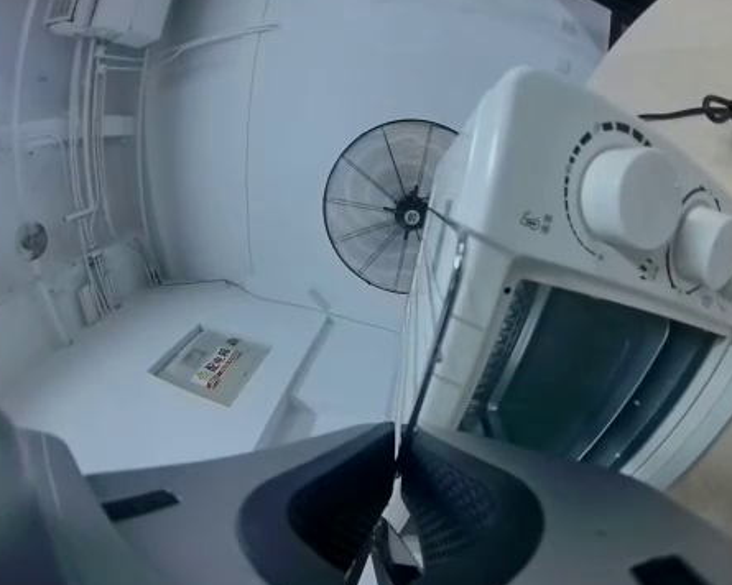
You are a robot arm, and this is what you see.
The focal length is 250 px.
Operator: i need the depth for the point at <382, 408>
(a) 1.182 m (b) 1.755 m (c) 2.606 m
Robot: a
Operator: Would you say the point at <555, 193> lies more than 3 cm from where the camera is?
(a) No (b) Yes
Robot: b
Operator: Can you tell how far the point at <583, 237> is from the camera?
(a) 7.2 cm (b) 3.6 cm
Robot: a
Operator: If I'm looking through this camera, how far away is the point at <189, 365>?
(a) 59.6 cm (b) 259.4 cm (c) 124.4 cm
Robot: c
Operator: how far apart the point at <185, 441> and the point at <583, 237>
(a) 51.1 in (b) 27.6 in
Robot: a
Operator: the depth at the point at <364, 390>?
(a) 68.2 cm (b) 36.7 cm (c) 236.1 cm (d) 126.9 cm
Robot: d
